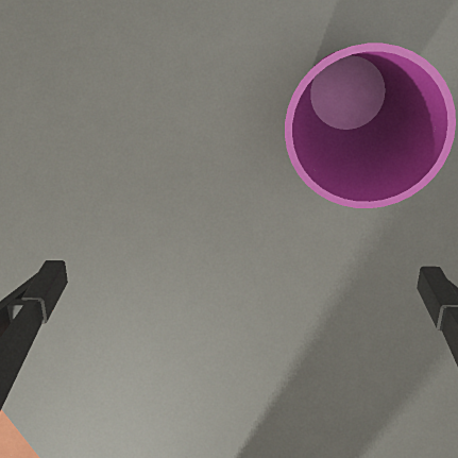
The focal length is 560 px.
Projected onto the approach axis, the distance from the fingertips to the cup at pixel (370, 125) comes to 0.179 m.
Relative to the end effector, the cup at pixel (370, 125) falls on the right.
Measured at the fingertips, my distance to the point at (37, 397) is 0.331 m.
